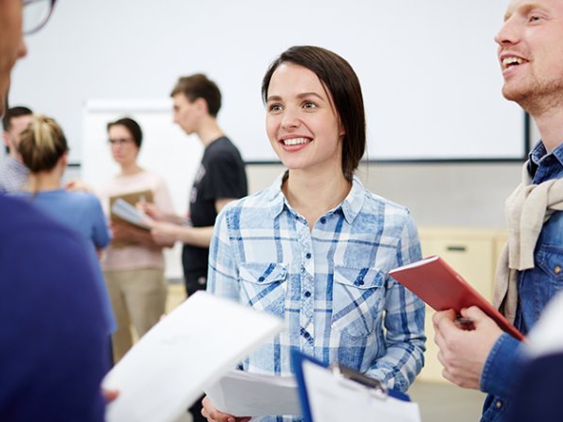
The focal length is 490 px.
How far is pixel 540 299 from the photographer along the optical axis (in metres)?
1.04

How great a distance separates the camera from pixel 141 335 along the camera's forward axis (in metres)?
3.09

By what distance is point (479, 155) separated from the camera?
3.48 m

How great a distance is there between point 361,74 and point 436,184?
102 cm

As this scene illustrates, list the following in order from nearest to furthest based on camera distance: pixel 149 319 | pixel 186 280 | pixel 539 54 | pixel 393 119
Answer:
pixel 539 54 < pixel 186 280 < pixel 149 319 < pixel 393 119

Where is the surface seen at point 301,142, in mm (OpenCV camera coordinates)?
(60, -197, 1402)

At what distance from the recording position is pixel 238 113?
4.22 meters

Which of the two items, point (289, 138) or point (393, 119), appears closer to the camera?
point (289, 138)

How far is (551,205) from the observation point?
1.02 metres

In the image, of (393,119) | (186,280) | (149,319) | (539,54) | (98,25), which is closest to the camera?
(539,54)

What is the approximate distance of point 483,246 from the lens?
10.5 ft

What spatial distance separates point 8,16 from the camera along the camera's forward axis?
60cm

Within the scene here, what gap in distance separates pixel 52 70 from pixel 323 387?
4.77m

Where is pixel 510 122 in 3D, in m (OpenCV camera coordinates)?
(1.63, -0.63, 3.38)

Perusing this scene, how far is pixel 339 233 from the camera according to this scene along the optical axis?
1345 mm

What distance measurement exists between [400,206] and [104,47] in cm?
395

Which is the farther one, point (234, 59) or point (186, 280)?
point (234, 59)

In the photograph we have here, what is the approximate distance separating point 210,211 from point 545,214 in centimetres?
179

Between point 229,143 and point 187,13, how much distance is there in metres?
2.20

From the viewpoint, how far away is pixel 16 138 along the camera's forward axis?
9.89ft

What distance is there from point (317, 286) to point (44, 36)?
14.5 ft

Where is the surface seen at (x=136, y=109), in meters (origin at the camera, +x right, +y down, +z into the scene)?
(-1.12, -0.79, 3.89)

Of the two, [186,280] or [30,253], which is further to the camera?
[186,280]
